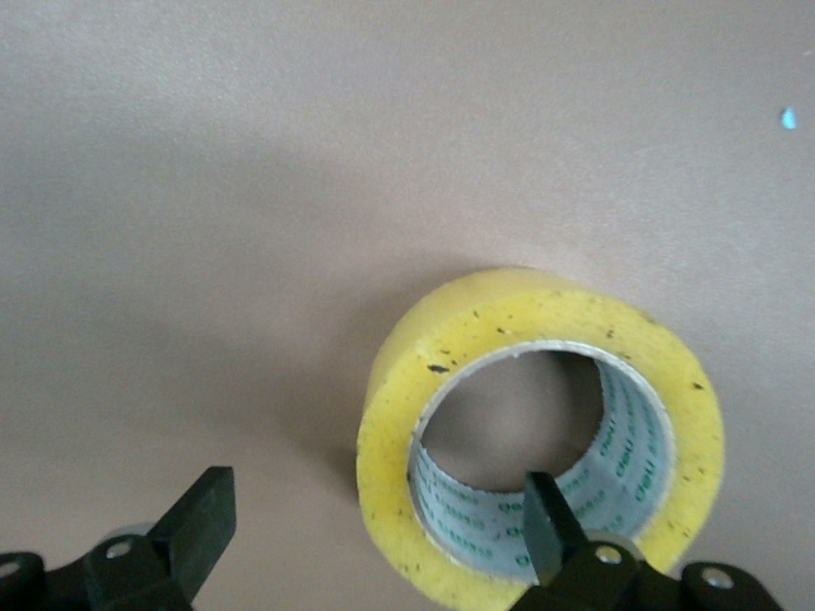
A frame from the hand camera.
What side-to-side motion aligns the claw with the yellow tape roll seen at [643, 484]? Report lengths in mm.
right by 85 millimetres
